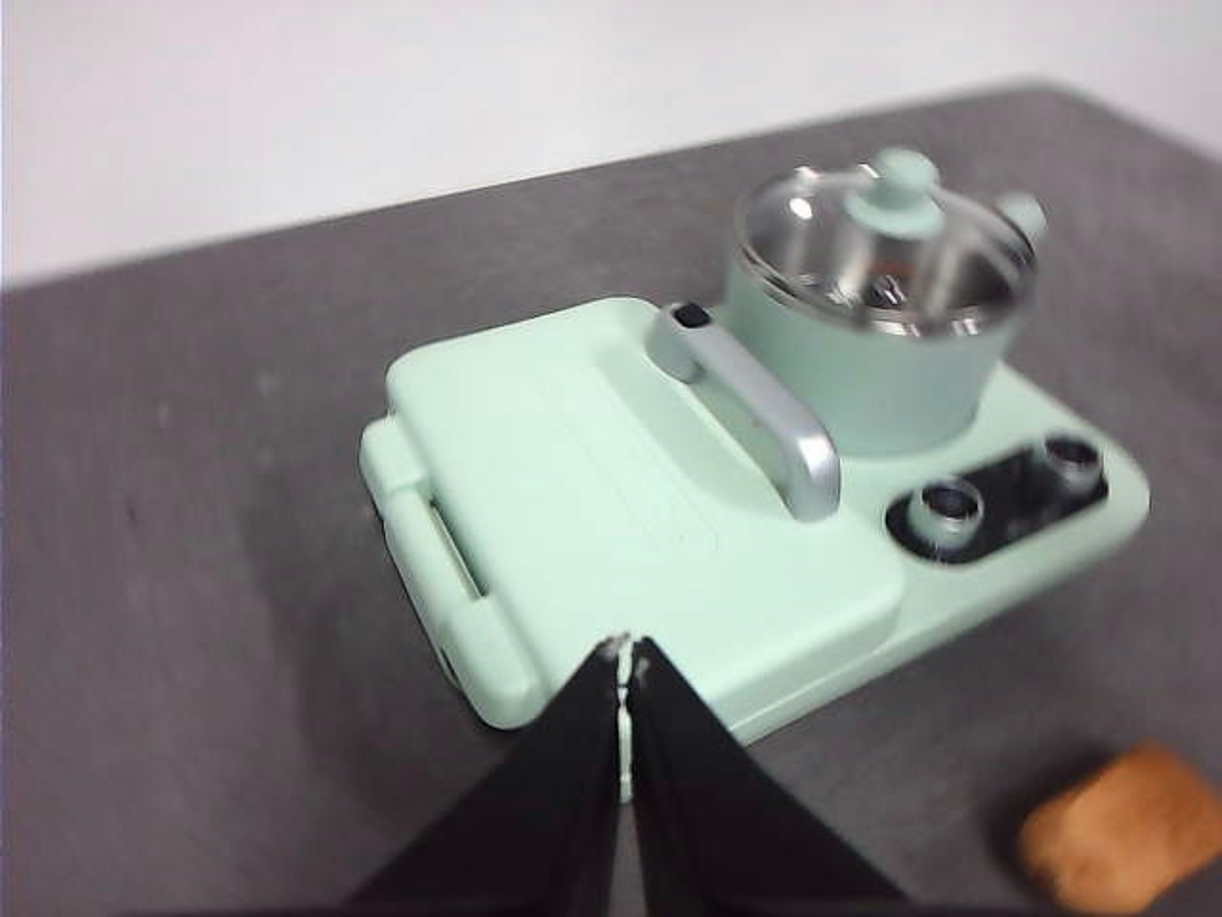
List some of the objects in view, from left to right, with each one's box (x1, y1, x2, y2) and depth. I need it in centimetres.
mint green electric grill: [361, 151, 1149, 741]; 37.6 cm
mint green pot: [722, 258, 1025, 457]; 43.2 cm
brown bread piece: [1020, 743, 1222, 913]; 34.2 cm

